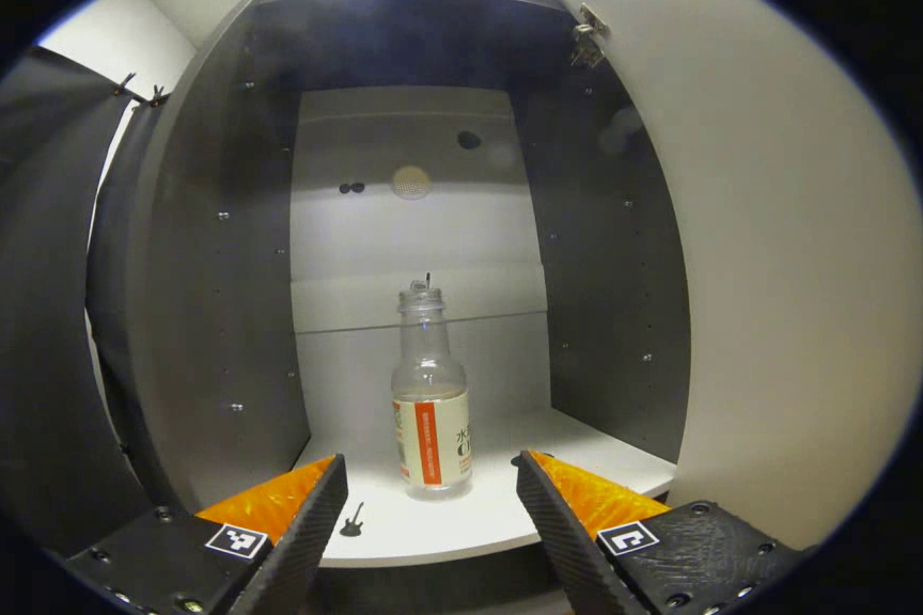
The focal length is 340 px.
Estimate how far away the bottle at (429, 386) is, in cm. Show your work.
True size ≈ 5.9 cm
Opposite edges: (392, 390), (466, 383)
Size in pixels = √((466 - 392)² + (390 - 383)²) = 74 px
Depth = focal length · true size / size in pixels = 340 · 5.9 / 74 = 27.1 cm
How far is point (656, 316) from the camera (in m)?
0.241
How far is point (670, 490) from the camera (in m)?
0.193
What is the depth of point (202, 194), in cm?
18.6
